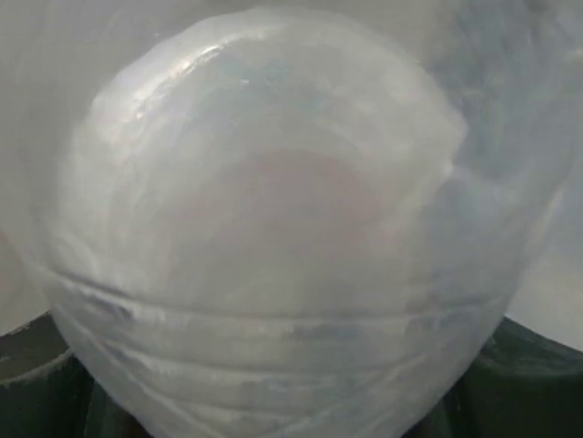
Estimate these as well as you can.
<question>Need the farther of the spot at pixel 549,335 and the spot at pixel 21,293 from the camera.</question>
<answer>The spot at pixel 549,335, by depth.</answer>
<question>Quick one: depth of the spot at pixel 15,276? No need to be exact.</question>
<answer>Approximately 35 centimetres.</answer>
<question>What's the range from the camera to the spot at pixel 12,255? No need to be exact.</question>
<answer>35 centimetres from the camera.</answer>
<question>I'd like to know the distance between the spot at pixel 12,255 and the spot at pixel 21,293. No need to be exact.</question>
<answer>Close to 2 centimetres.</answer>
